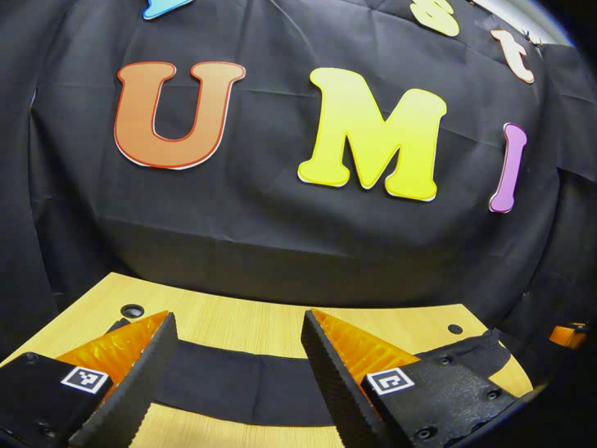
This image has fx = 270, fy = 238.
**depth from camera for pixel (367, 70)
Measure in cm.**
49.6

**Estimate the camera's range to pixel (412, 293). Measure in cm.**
67.0

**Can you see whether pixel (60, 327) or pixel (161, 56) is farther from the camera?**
pixel (161, 56)

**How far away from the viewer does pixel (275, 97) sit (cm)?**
51.6

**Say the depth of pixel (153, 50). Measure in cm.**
44.5

